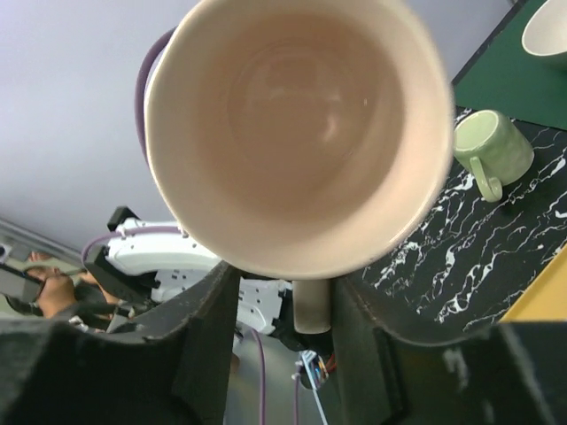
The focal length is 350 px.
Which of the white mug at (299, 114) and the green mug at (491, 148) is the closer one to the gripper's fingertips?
the white mug
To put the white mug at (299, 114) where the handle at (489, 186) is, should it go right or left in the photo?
right
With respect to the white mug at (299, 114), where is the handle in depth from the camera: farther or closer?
farther
